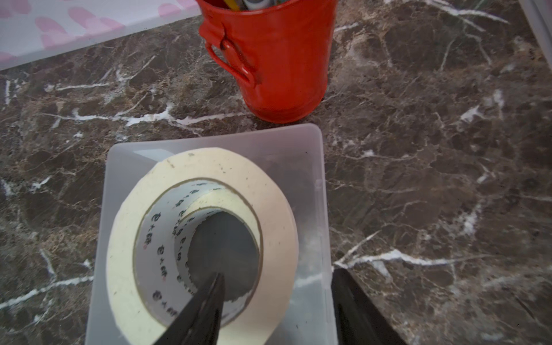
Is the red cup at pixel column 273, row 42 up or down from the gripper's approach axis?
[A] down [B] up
B

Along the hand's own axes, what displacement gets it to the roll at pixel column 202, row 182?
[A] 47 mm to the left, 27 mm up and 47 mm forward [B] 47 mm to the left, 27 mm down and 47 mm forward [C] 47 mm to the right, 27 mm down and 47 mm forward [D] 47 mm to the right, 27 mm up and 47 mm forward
A

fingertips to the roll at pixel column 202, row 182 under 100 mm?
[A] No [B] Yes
B

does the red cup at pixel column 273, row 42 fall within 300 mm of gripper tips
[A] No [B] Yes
B

